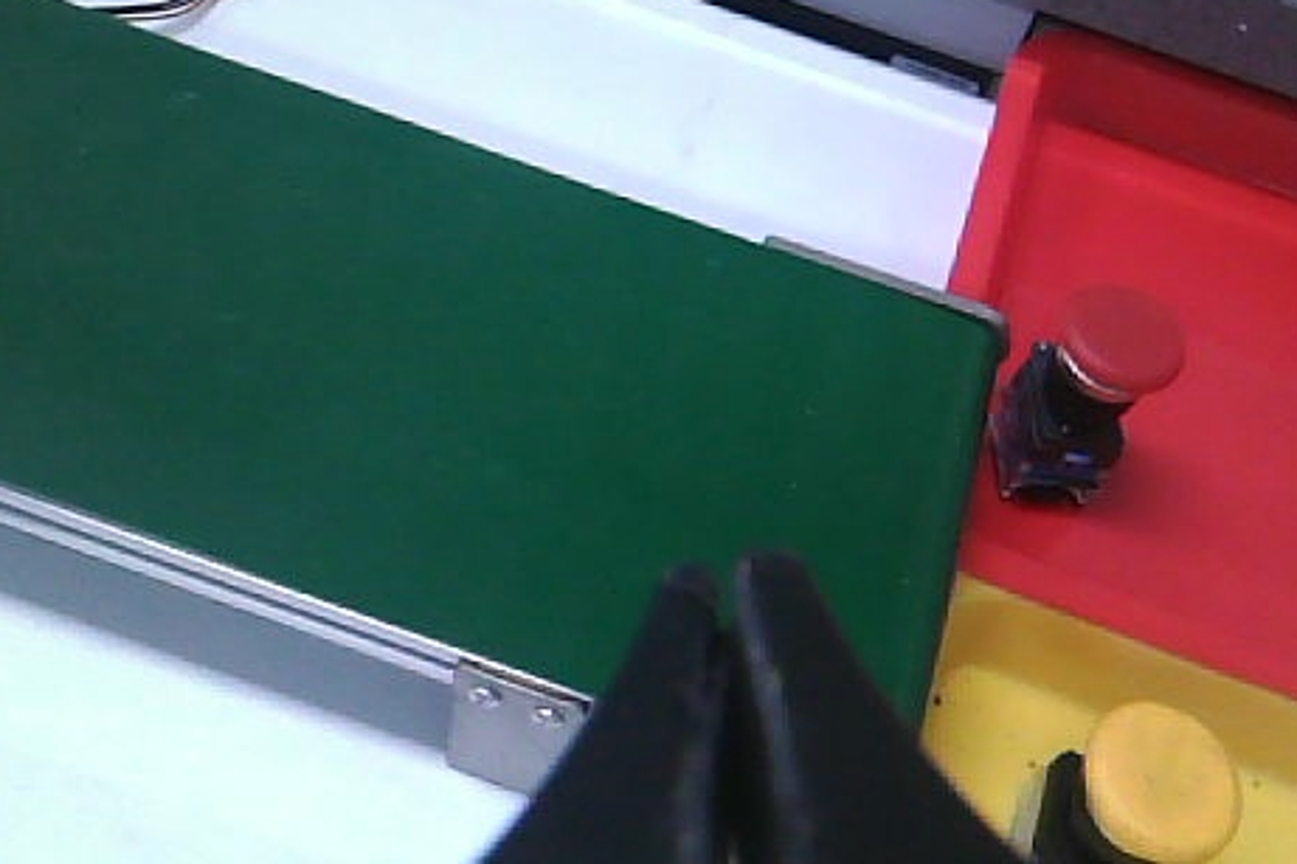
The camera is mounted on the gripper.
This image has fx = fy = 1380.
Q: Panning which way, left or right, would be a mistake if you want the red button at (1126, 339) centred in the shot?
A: left
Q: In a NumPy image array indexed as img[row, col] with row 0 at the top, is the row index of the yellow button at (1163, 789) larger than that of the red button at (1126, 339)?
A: yes
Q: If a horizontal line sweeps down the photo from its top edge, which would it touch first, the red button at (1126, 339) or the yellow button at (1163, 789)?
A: the red button
